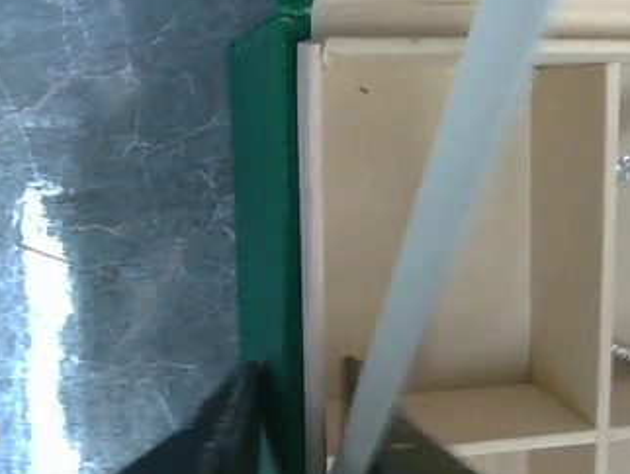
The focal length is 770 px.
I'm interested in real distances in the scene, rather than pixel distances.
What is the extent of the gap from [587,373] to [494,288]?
0.030m

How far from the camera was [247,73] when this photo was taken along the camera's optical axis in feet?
0.471

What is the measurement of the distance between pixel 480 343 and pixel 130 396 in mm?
84

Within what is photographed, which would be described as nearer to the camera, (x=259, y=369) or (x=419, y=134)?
(x=259, y=369)

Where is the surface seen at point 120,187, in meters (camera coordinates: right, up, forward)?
(-0.043, 0.011, 0.169)

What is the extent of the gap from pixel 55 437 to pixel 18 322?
0.029 m

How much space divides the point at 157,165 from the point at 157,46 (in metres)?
0.025

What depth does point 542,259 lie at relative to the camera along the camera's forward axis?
18.1cm

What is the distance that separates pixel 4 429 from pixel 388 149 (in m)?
0.108

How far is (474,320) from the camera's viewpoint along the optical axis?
0.605ft

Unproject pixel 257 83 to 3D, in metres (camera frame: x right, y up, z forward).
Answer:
(-0.010, 0.027, 0.135)

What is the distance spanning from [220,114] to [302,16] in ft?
0.195

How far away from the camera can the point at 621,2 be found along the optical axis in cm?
14.2

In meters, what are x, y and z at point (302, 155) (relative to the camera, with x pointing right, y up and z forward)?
(-0.002, 0.012, 0.116)

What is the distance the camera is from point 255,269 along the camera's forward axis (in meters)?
0.150

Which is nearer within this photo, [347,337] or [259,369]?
[259,369]

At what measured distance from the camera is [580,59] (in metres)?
0.150

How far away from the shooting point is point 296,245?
0.120 metres

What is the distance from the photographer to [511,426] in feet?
0.554

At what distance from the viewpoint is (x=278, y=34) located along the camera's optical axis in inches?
4.57

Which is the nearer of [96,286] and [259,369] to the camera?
[259,369]
